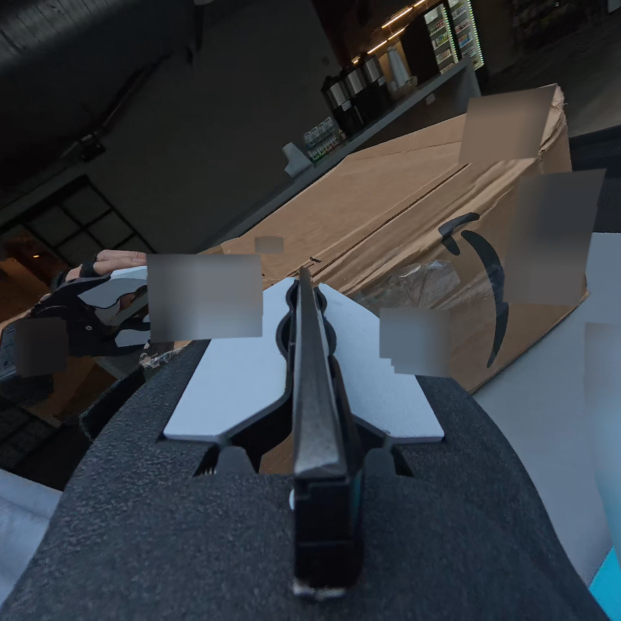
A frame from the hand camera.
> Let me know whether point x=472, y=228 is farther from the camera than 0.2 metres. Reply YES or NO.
YES
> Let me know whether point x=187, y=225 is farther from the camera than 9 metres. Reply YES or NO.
NO
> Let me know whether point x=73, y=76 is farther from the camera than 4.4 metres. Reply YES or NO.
NO
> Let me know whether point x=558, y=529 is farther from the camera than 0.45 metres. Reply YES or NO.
NO
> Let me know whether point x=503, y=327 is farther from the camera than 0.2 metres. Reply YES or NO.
YES
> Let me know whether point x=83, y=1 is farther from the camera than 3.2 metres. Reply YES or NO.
NO
